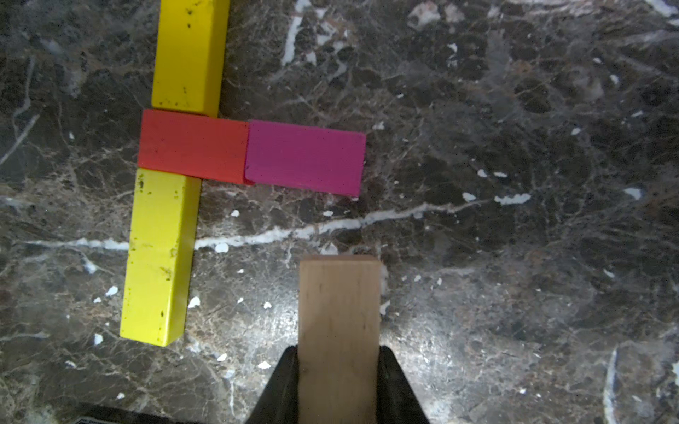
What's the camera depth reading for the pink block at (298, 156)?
About 0.12 m from the camera.
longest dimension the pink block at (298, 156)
I'd put the pink block at (298, 156) at 0.06 m.
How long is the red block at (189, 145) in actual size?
I'd guess 0.06 m.
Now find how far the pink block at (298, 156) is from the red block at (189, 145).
I get 0.06 m.
